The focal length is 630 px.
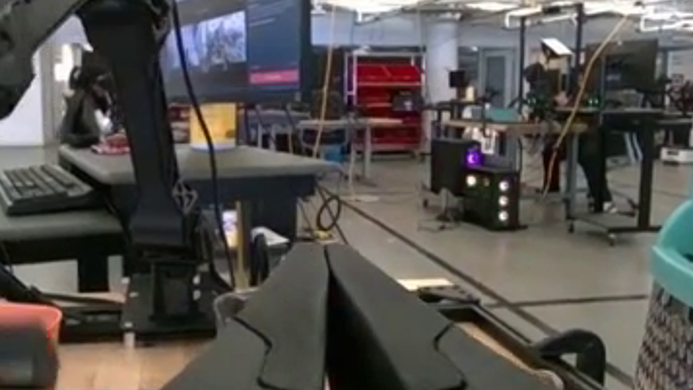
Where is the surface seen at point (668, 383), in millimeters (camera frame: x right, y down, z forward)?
(154, 91, 331)

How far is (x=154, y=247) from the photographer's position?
700 millimetres

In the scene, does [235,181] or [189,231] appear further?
[235,181]

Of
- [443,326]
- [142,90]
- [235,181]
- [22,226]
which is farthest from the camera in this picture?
[235,181]

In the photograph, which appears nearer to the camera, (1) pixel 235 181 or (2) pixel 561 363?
(2) pixel 561 363

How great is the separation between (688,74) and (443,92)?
2.08 metres

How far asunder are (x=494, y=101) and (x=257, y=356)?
18.868 ft

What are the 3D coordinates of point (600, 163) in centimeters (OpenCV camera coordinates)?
(184.8, -23.9, 489.0)

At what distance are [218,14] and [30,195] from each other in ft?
1.56

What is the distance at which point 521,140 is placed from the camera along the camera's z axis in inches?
205.36

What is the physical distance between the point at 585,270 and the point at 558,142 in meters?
1.45

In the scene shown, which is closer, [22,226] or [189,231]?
[189,231]

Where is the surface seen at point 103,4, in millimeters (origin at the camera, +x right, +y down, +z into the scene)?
(-217, -170, 528)

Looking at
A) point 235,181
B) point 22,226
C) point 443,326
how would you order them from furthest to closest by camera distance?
1. point 235,181
2. point 22,226
3. point 443,326

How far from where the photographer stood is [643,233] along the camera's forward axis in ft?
16.02

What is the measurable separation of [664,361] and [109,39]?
1.617ft

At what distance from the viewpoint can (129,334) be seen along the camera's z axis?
709 mm

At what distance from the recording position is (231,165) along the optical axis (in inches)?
45.01

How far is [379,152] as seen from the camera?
5.95 m

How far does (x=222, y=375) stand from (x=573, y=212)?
5196 mm

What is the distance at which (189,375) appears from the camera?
0.201ft

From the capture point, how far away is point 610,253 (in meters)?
4.41

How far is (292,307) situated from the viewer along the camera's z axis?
77 mm
